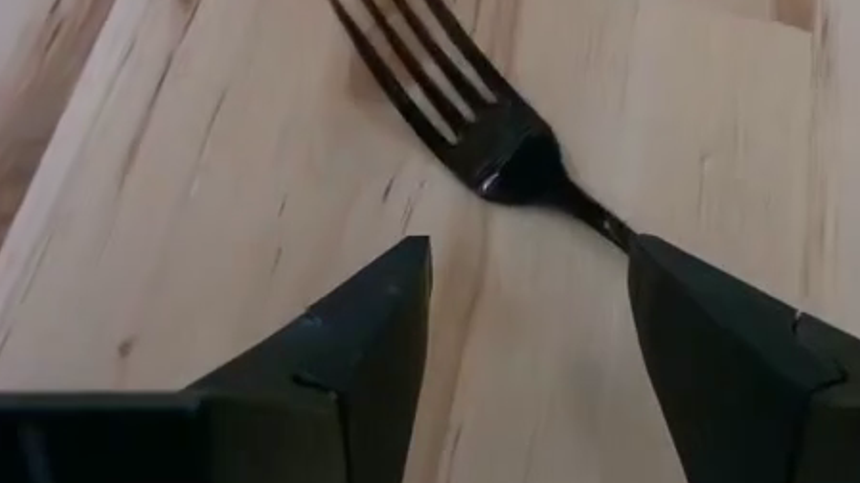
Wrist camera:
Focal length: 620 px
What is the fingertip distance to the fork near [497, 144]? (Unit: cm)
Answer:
About 4.1 centimetres
